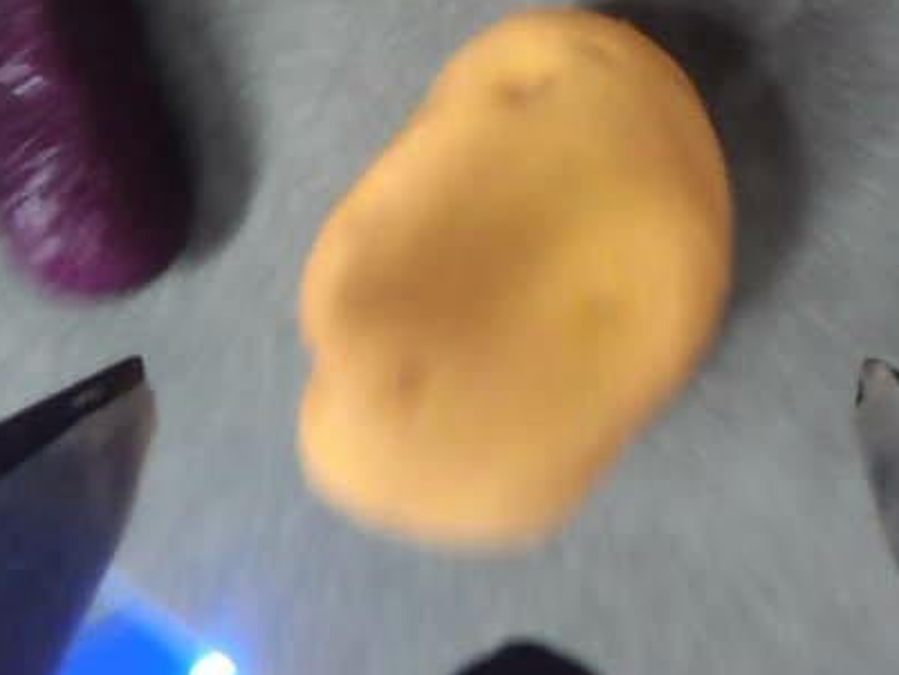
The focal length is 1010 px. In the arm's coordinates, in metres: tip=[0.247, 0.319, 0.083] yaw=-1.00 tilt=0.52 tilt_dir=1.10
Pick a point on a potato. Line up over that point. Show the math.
Potato: at (518, 281)
Spot straight below the gripper: (534, 374)
Offset right in the image ≈ -0.003 m
Offset up in the image ≈ 0.014 m
Image right, in the arm's axes = (cos(yaw), sin(yaw)) = (cos(-1.00), sin(-1.00)) = (0.540, -0.841)
Image up, in the arm's axes = (-sin(yaw), cos(yaw)) = (0.841, 0.540)
Move = offset right * image right + offset up * image up = -0.003 * (0.540, -0.841) + 0.014 * (0.841, 0.540) = (0.010, 0.010) m
New position = tip + move = (0.247, 0.319) + (0.010, 0.010) = (0.257, 0.329) m
Distance to move = sqrt(0.010^2 + 0.010^2) = 0.014 m
Lined up to begin with (within 0.02 m)? 0.014 < 0.02, so yes
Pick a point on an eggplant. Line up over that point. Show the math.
Eggplant: at (70, 131)
Spot straight below the gripper: (534, 374)
Offset right in the image ≈ -0.097 m
Offset up in the image ≈ 0.041 m
Image right, in the arm's axes = (cos(yaw), sin(yaw)) = (cos(-1.00), sin(-1.00)) = (0.540, -0.841)
Image up, in the arm's axes = (-sin(yaw), cos(yaw)) = (0.841, 0.540)
Move = offset right * image right + offset up * image up = -0.097 * (0.540, -0.841) + 0.041 * (0.841, 0.540) = (-0.018, 0.104) m
New position = tip + move = (0.247, 0.319) + (-0.018, 0.104) = (0.229, 0.423) m
Distance to move = sqrt((-0.018)^2 + 0.104^2) = 0.106 m
Lined up to begin with (within 0.02 m)? 0.106 >= 0.02, so no
